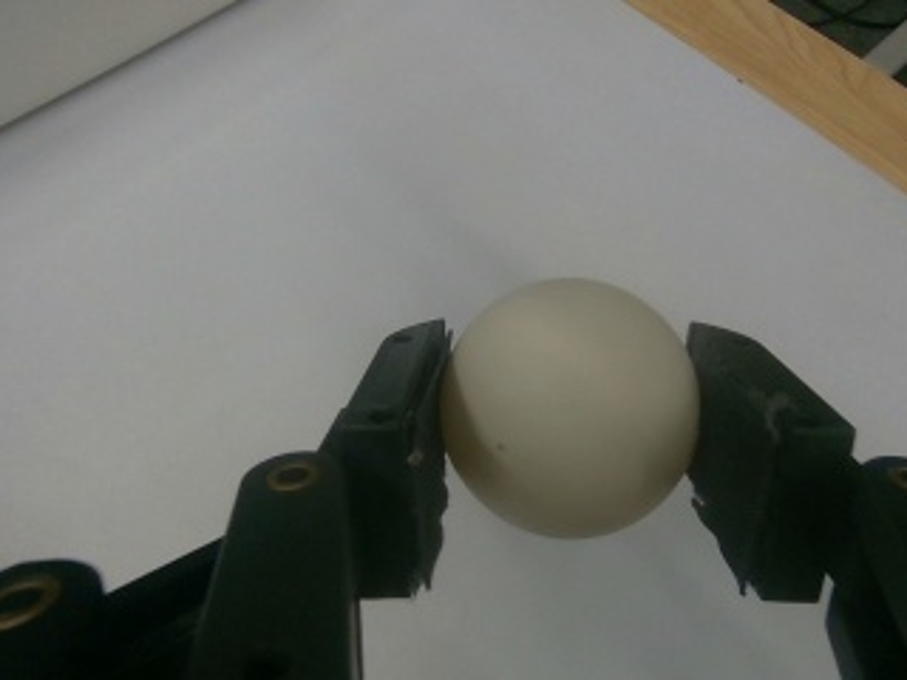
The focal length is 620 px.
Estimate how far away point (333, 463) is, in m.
0.072
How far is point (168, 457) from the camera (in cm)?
23.3
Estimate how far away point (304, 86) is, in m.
0.313
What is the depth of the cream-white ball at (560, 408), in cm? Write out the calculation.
Actual size ≈ 3.8 cm
Edge pixels: (443, 408), (698, 408)
Size in pixels = 698 − 443 = 255 px
Distance from the camera = focal length × actual size ÷ size in pixels = 620 × 3.8 ÷ 255 = 9.2 cm
